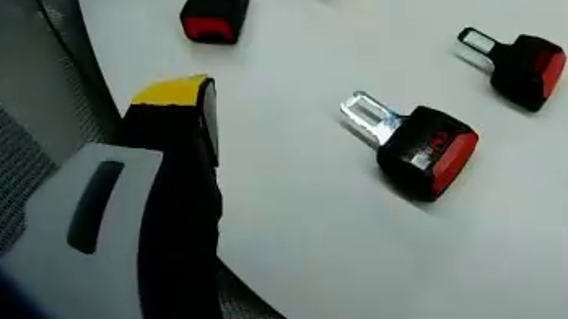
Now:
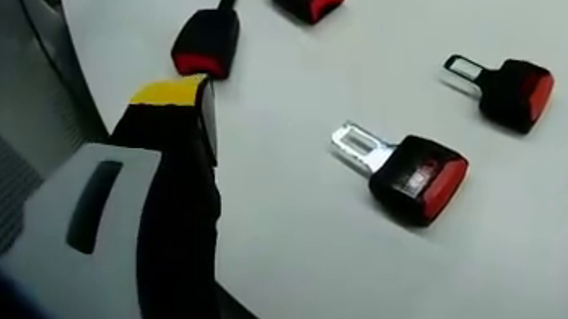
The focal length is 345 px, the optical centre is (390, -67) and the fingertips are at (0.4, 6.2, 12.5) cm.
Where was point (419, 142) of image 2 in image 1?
[429, 113]
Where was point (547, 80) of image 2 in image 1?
[560, 57]
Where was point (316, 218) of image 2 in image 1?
[322, 190]
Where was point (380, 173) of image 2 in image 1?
[388, 144]
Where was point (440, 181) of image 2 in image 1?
[449, 155]
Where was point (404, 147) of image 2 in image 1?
[414, 118]
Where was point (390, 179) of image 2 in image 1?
[399, 150]
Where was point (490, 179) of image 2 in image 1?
[500, 155]
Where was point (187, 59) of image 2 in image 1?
[197, 22]
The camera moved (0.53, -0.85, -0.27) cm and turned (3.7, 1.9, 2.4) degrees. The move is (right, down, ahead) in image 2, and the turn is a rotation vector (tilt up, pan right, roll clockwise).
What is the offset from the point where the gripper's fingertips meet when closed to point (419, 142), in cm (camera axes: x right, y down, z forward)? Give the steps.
Match in image 1: (429, 113)
Lens distortion: too large to triangulate
Depth by eye ≈ 18.2 cm
Right of the camera ≈ 1.8 cm
Down from the camera ≈ 12.7 cm
From the fingertips = (right, down, depth) − fingertips = (1.8, 12.7, 18.2) − (0.4, 6.2, 12.5) = (1.4, 6.5, 5.7) cm
Would closing now pinch that exact spot? no
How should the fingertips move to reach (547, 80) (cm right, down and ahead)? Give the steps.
Match in image 1: (560, 57)
Lens distortion: too large to triangulate
Depth by eye ≈ 22.0 cm
Right of the camera ≈ 11.7 cm
Down from the camera ≈ 10.9 cm
From the fingertips = (right, down, depth) − fingertips = (11.7, 10.9, 22.0) − (0.4, 6.2, 12.5) = (11.3, 4.7, 9.5) cm
Would closing now pinch that exact spot? no
